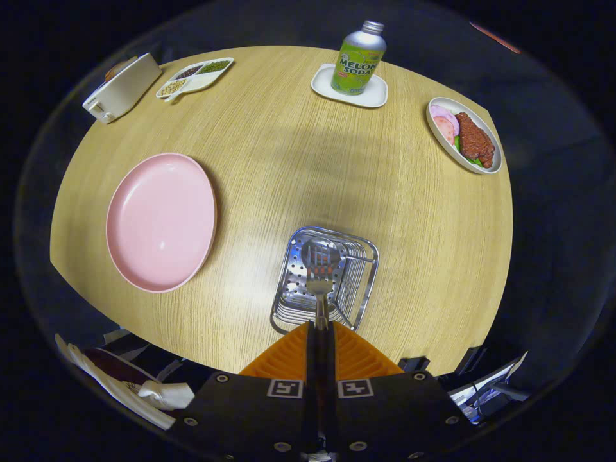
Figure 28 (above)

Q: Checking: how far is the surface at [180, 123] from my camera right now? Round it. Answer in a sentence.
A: That's 0.27m.
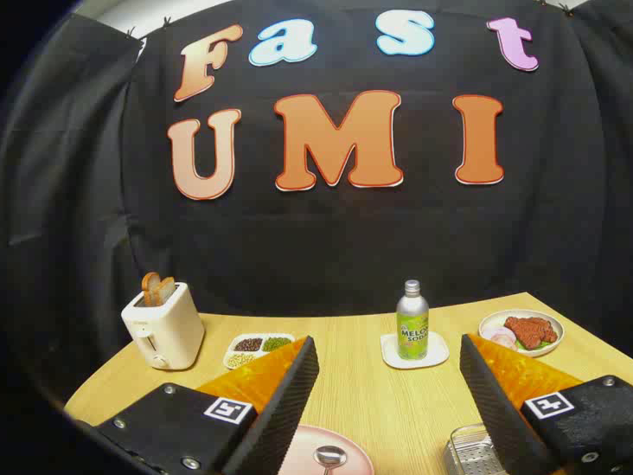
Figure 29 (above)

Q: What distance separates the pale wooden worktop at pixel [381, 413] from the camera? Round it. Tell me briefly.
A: 0.36m or so.
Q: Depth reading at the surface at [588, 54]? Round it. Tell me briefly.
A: Close to 0.43m.
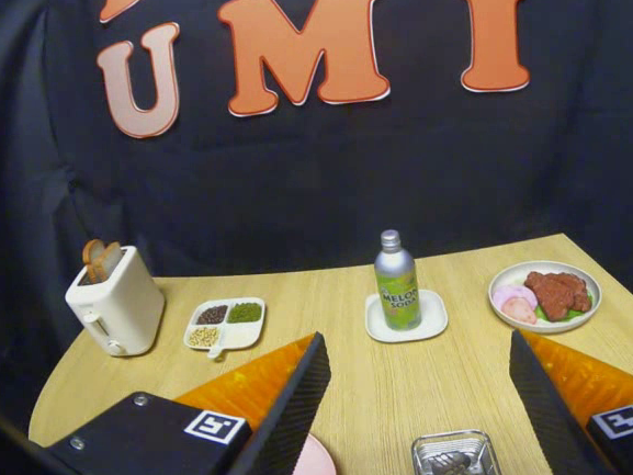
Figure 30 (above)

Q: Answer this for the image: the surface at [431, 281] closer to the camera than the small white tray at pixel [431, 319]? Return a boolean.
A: false
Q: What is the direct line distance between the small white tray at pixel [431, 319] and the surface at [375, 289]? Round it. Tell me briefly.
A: Around 0.16m, point to point.
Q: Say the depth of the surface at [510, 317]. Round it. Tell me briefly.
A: Maybe 0.48m.
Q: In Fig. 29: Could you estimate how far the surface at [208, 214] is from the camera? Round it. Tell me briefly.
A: Roughly 0.87m from the viewpoint.
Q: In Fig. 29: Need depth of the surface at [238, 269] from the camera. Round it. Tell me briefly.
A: 0.89m, roughly.
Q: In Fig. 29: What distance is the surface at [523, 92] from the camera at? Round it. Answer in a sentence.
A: I'd say 0.59m.
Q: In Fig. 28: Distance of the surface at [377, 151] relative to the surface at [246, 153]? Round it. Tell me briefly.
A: 0.19m or so.
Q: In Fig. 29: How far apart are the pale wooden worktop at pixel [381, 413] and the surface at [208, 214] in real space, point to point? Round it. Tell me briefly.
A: Around 0.78m, point to point.
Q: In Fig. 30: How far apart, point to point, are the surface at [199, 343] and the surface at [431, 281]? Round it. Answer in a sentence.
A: I'd say 0.46m.
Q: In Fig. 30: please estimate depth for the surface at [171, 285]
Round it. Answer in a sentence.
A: The surface at [171, 285] sits about 0.85m away.
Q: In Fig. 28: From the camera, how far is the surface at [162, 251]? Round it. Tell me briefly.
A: Somewhere near 0.24m.
